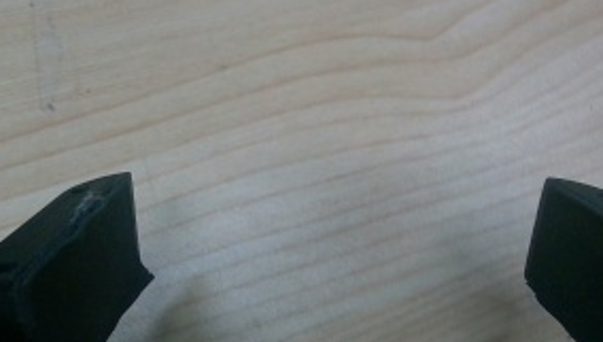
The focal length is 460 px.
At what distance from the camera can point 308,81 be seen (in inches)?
5.59

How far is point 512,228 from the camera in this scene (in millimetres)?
114

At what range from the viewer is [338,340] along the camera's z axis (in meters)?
0.10

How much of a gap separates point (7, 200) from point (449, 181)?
0.12 m

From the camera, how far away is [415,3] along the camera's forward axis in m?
0.16

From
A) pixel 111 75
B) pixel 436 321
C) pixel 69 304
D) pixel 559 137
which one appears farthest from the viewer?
pixel 111 75

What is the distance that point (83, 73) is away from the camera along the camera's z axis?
14.9 centimetres

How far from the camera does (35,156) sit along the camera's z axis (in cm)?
13.2

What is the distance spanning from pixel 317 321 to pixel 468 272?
3.7 cm

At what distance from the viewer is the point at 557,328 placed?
0.330 feet

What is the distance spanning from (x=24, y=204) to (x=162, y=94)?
0.05m

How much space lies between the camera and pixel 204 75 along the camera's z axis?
0.15 m

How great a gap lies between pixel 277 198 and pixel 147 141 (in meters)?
0.04

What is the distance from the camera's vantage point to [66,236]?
6.6cm

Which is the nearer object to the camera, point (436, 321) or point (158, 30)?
point (436, 321)

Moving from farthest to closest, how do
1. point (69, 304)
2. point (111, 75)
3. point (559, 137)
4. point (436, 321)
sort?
point (111, 75) > point (559, 137) > point (436, 321) > point (69, 304)

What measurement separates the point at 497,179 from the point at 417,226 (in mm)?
26

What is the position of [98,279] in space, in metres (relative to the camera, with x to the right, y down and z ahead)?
(-0.033, 0.017, 0.073)

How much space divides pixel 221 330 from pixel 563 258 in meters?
0.07

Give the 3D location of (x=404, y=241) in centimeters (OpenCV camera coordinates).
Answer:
(2.5, 1.7, 11.3)

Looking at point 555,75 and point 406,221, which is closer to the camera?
point 406,221

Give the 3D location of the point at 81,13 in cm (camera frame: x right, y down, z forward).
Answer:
(-7.9, -5.6, 16.4)
